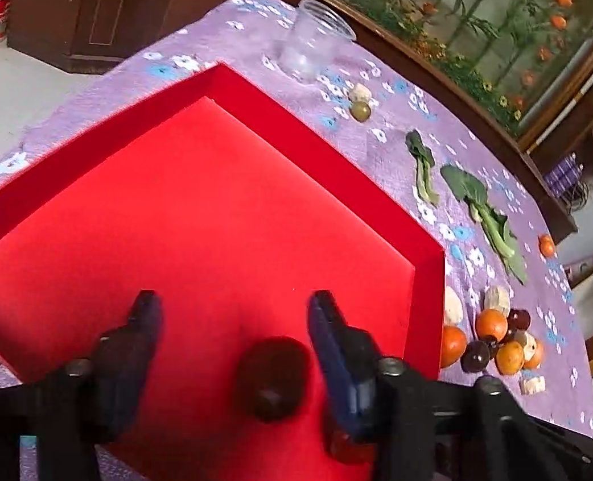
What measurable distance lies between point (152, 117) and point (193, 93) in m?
0.05

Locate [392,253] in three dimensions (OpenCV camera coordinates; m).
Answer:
(0.080, 0.011, 0.282)

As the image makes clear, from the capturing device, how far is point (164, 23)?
113.5 cm

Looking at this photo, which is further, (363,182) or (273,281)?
(363,182)

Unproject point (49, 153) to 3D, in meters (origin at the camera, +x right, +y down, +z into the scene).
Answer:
(-0.101, -0.035, 0.115)

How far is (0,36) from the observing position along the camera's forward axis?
3.209 ft

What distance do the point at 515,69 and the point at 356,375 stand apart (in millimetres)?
1680

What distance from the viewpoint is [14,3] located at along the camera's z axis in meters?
0.86

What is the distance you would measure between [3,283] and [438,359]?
0.23 meters

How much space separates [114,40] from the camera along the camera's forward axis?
1158mm

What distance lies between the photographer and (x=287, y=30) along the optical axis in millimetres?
463

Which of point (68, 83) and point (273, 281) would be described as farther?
point (68, 83)

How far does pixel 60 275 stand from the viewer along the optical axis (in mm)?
125

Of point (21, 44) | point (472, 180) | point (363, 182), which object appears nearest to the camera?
point (363, 182)

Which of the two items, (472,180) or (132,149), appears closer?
(132,149)

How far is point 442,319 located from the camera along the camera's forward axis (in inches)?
8.64

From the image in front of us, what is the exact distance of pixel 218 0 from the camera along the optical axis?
1061mm

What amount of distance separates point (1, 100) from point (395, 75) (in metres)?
1.36

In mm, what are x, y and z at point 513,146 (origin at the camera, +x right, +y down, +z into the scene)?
(1024, -391, 1350)

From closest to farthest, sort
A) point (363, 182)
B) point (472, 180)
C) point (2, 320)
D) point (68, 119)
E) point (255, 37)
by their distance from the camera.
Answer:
point (2, 320)
point (68, 119)
point (363, 182)
point (255, 37)
point (472, 180)

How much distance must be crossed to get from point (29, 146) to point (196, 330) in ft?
0.48

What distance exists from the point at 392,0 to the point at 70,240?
1404mm

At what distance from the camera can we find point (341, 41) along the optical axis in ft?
1.15
